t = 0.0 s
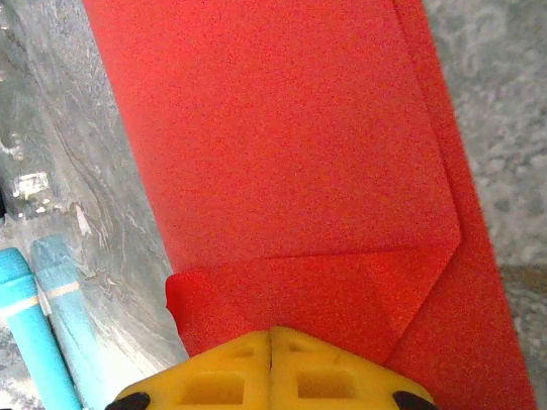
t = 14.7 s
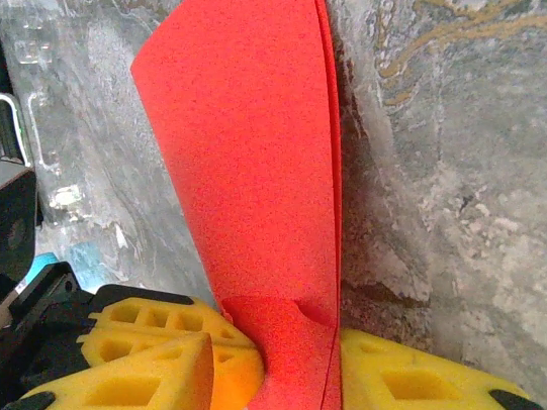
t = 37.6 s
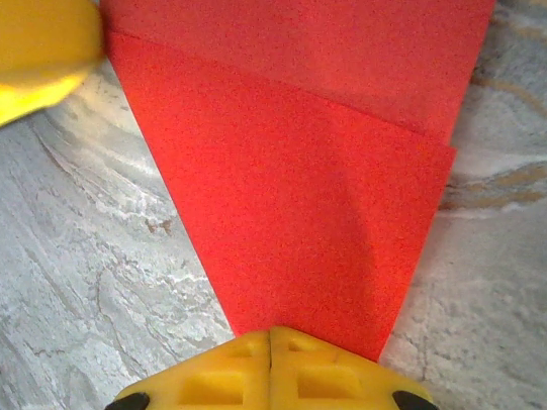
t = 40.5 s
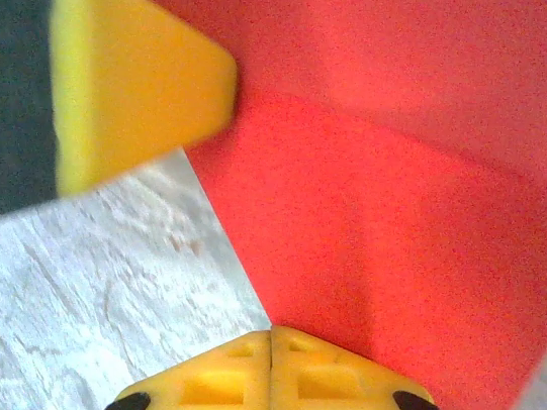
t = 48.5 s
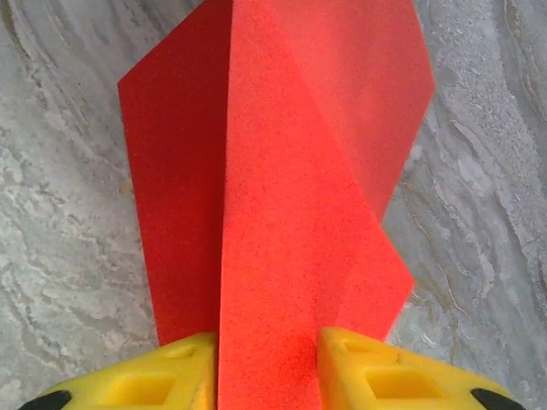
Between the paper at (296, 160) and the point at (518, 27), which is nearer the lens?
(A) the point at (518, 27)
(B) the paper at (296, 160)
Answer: (B)
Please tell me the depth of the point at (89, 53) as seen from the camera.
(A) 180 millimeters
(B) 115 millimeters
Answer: (B)
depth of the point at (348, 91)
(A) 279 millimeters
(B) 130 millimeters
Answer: (B)
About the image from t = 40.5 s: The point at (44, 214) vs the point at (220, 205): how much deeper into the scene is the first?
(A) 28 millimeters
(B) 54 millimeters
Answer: (B)
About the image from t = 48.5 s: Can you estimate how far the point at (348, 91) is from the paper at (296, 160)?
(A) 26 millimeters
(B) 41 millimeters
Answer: (B)
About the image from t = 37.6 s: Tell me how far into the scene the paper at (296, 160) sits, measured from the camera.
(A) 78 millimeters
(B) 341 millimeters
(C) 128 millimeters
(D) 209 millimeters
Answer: (A)
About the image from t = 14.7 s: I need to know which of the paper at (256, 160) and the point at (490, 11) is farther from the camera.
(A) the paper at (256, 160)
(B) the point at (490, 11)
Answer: (A)
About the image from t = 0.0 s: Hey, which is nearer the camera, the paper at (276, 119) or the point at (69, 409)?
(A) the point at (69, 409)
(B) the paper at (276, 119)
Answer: (B)
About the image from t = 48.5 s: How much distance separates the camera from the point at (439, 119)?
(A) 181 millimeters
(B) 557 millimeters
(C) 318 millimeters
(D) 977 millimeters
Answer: (A)
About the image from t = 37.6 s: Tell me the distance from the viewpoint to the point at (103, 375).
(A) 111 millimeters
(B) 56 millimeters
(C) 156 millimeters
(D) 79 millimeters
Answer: (C)
